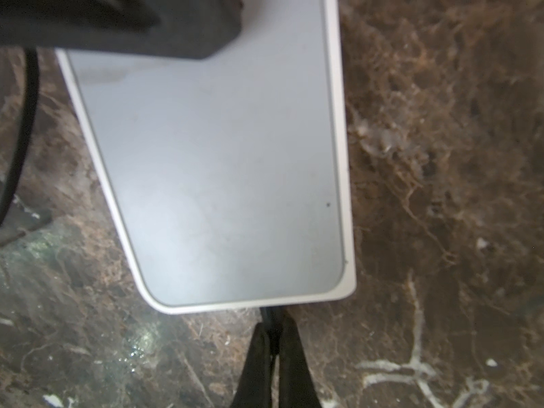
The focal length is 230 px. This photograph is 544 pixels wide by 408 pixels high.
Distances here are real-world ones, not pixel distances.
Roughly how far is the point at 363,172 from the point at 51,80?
0.377 ft

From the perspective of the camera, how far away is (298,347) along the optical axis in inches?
3.00

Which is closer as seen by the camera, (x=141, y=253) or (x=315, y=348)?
(x=141, y=253)

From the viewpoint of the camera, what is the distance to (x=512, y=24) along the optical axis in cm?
6.5

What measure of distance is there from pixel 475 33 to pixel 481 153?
35 mm

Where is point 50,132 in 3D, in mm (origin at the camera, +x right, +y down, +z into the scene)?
(-83, -25, 87)

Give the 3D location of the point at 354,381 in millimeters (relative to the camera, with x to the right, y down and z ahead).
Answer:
(39, 78, 107)

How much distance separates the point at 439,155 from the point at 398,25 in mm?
41

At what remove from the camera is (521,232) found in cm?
8.1

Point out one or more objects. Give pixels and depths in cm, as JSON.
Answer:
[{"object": "plug", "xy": [272, 318], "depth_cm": 8.8}]

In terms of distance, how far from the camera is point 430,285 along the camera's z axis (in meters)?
0.090

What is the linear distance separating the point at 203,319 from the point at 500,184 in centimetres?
12.6

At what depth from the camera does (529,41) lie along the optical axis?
2.60 inches

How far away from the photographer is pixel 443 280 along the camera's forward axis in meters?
0.089

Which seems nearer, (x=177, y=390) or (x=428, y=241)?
(x=428, y=241)

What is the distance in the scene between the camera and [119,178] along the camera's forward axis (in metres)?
0.072

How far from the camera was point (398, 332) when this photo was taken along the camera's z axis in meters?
0.097
